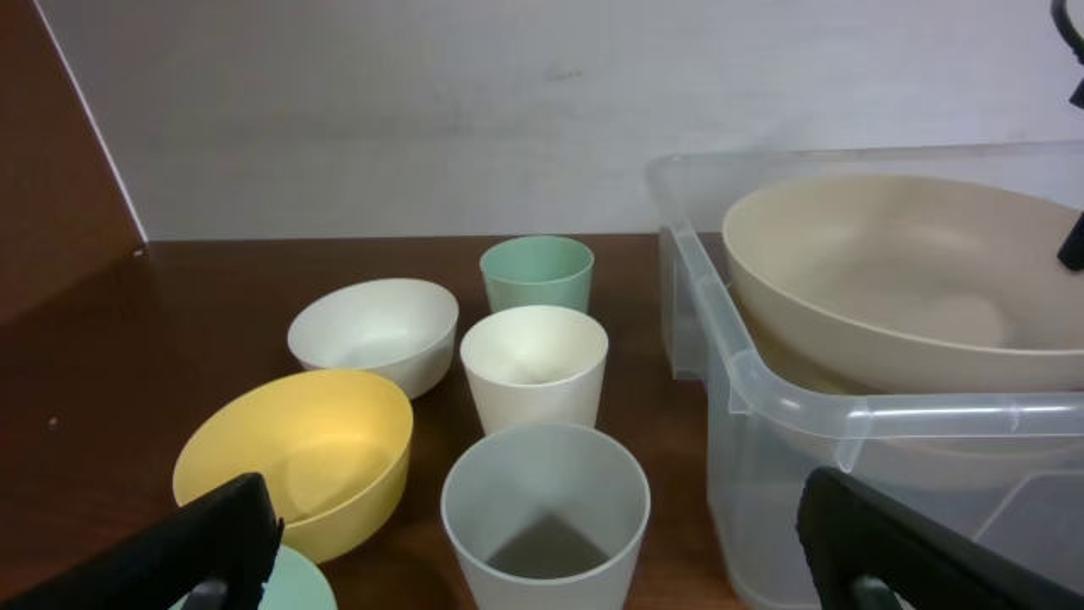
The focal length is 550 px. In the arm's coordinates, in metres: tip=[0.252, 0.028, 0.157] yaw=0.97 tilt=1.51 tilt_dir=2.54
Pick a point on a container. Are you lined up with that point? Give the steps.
Container: at (1013, 510)
Where the gripper would land if it went straight down: below the image
Error right in the image ≈ 0.167 m
Error up in the image ≈ 0.070 m
Image right, in the arm's axes = (cos(yaw), sin(yaw)) = (cos(0.97), sin(0.97)) = (0.565, 0.825)
Image up, in the arm's axes = (-sin(yaw), cos(yaw)) = (-0.825, 0.565)
Move = error right * image right + error up * image up = 0.167 * (0.565, 0.825) + 0.070 * (-0.825, 0.565) = (0.037, 0.177) m
Target = tip + move = (0.252, 0.028) + (0.037, 0.177) = (0.289, 0.205) m
Length of the move = sqrt(0.037^2 + 0.177^2) = 0.181 m
Lined up (within 0.02 m)? 0.181 >= 0.02, so no
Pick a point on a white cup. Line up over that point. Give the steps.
White cup: at (532, 349)
Where the gripper would land if it went straight down: below the image
Error right in the image ≈ -0.012 m
Error up in the image ≈ 0.209 m
Image right, in the arm's axes = (cos(yaw), sin(yaw)) = (cos(0.97), sin(0.97)) = (0.565, 0.825)
Image up, in the arm's axes = (-sin(yaw), cos(yaw)) = (-0.825, 0.565)
Move = error right * image right + error up * image up = -0.012 * (0.565, 0.825) + 0.209 * (-0.825, 0.565) = (-0.179, 0.108) m
Target = tip + move = (0.252, 0.028) + (-0.179, 0.108) = (0.073, 0.136) m
Length of the move = sqrt((-0.179)^2 + 0.108^2) = 0.209 m
Lined up before the move (within 0.02 m)? 0.209 >= 0.02, so no
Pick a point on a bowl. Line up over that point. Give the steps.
Bowl: at (314, 431)
Where the gripper would land if it went straight down: below the image
Error right in the image ≈ -0.151 m
Error up in the image ≈ 0.192 m
Image right, in the arm's axes = (cos(yaw), sin(yaw)) = (cos(0.97), sin(0.97)) = (0.565, 0.825)
Image up, in the arm's axes = (-sin(yaw), cos(yaw)) = (-0.825, 0.565)
Move = error right * image right + error up * image up = -0.151 * (0.565, 0.825) + 0.192 * (-0.825, 0.565) = (-0.244, -0.016) m
Target = tip + move = (0.252, 0.028) + (-0.244, -0.016) = (0.008, 0.012) m
Length of the move = sqrt((-0.244)^2 + (-0.016)^2) = 0.245 m
Lined up before the move (within 0.02 m)? 0.245 >= 0.02, so no
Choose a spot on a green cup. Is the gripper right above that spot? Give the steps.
Green cup: at (536, 268)
Where the gripper would land if it went straight down: below the image
Error right in the image ≈ -0.011 m
Error up in the image ≈ 0.304 m
Image right, in the arm's axes = (cos(yaw), sin(yaw)) = (cos(0.97), sin(0.97)) = (0.565, 0.825)
Image up, in the arm's axes = (-sin(yaw), cos(yaw)) = (-0.825, 0.565)
Move = error right * image right + error up * image up = -0.011 * (0.565, 0.825) + 0.304 * (-0.825, 0.565) = (-0.257, 0.163) m
Target = tip + move = (0.252, 0.028) + (-0.257, 0.163) = (-0.005, 0.191) m
Length of the move = sqrt((-0.257)^2 + 0.163^2) = 0.304 m
Lined up (within 0.02 m)? 0.304 >= 0.02, so no
